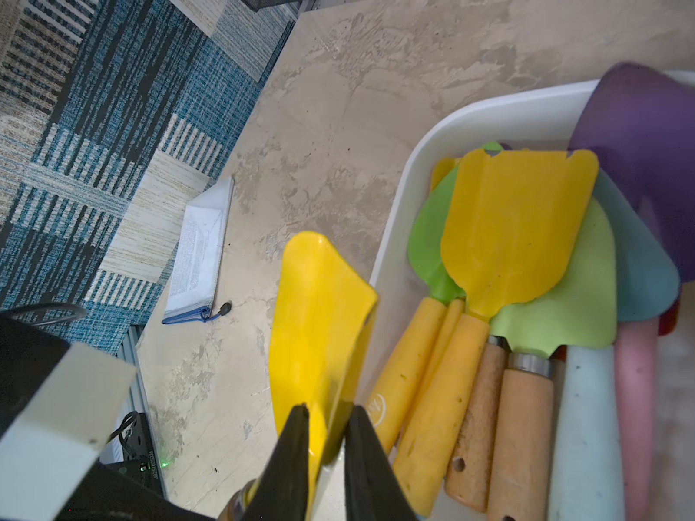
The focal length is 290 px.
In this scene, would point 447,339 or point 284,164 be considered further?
point 284,164

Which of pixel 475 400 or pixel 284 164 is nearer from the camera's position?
pixel 475 400

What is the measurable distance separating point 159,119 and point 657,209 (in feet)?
2.141

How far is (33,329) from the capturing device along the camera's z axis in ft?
0.221

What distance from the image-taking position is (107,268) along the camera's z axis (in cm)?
56.0

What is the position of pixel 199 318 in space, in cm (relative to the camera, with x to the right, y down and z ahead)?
(-23.5, 8.6, 45.0)

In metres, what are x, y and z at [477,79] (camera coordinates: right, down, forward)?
(0.121, -0.159, 0.285)

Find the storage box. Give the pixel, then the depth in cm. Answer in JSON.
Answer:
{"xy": [502, 103], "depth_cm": 19.5}

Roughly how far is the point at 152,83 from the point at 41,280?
39.1 cm

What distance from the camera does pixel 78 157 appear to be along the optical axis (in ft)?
1.518

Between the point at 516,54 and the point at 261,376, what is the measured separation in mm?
401

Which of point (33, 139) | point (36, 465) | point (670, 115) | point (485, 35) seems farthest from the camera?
point (33, 139)

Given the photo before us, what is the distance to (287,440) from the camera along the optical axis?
0.252ft

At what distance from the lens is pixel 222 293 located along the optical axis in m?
0.446

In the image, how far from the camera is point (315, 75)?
0.452 meters

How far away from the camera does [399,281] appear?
23.8 centimetres

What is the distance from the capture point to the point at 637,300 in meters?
0.147

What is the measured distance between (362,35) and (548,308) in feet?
1.322
